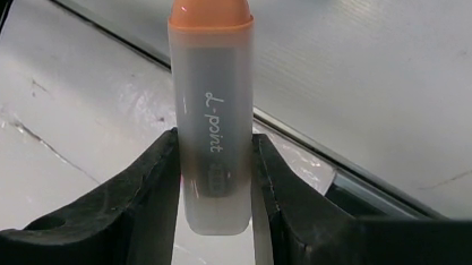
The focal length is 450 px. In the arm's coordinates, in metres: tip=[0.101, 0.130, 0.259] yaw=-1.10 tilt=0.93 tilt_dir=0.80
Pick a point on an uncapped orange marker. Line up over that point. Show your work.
Uncapped orange marker: pixel (213, 43)
Where the gripper would land: (215, 142)
Gap right in the image ≈ 0.012 m
Gap up in the image ≈ 0.031 m
Image right, in the arm's axes = (cos(yaw), sin(yaw)) = (cos(-1.10), sin(-1.10)) = (0.454, -0.891)
Image up, in the arm's axes = (-sin(yaw), cos(yaw)) = (0.891, 0.454)
Move = gap right × image right + gap up × image up = 0.012 × (0.454, -0.891) + 0.031 × (0.891, 0.454) = (0.033, 0.003) m
Goal = tip + move = (0.101, 0.130) + (0.033, 0.003) = (0.134, 0.133) m
Length of the move = √(0.033² + 0.003²) = 0.033 m
Lined up before the move (within 0.02 m)? 0.033 ≥ 0.02, so no
